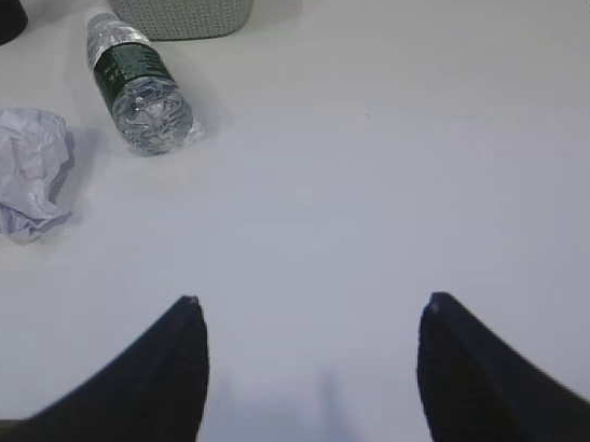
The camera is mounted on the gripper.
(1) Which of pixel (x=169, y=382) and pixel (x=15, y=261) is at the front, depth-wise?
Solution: pixel (x=169, y=382)
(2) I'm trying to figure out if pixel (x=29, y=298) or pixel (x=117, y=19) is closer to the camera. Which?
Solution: pixel (x=29, y=298)
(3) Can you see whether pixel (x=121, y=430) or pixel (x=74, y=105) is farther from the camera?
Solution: pixel (x=74, y=105)
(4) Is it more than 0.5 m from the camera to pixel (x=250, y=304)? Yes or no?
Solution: no
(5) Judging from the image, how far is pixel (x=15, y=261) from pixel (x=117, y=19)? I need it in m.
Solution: about 0.23 m
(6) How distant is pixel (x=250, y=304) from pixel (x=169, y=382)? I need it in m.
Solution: about 0.27 m
